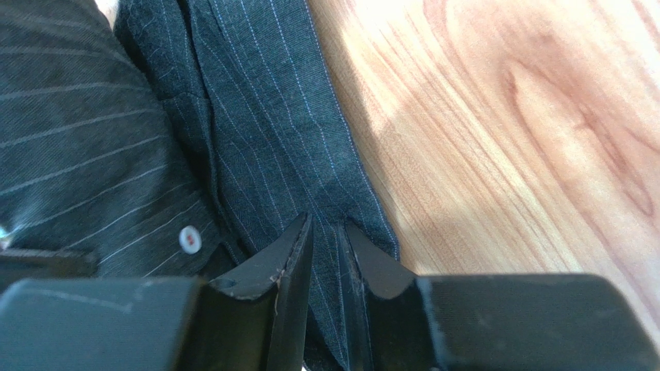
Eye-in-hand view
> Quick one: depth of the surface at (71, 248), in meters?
0.110 meters
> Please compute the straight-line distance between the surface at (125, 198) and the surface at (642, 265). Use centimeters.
16.3 centimeters
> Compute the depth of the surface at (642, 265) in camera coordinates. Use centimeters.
8.2 centimeters
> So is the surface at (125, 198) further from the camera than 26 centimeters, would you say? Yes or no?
no
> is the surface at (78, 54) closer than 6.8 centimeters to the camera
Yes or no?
no
